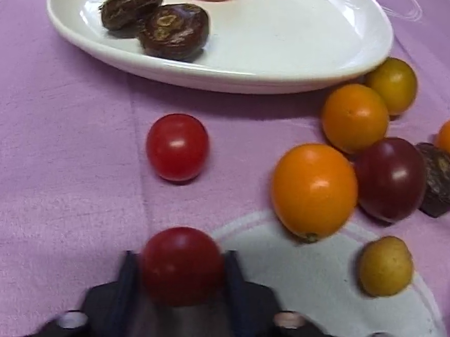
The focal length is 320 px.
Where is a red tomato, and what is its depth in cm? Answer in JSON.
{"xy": [182, 261], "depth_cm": 10.3}
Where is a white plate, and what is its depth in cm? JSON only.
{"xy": [296, 27], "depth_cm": 20.5}
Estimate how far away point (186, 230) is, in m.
0.111
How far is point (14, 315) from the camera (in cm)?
11.3
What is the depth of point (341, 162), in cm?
11.3
